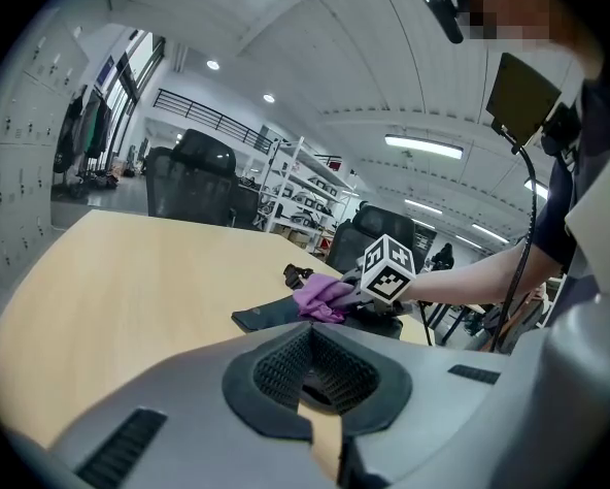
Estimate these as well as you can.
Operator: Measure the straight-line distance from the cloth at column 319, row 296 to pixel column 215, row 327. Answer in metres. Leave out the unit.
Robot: 0.21
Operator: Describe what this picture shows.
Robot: A person's arm reaches over a light wooden table with a device holding a purple cloth, in a large room with office chairs, shelves and lockers.
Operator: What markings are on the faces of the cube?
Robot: The cube's faces have blocky black and white marker patterns.
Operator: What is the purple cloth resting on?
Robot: a dark, flat item on the table
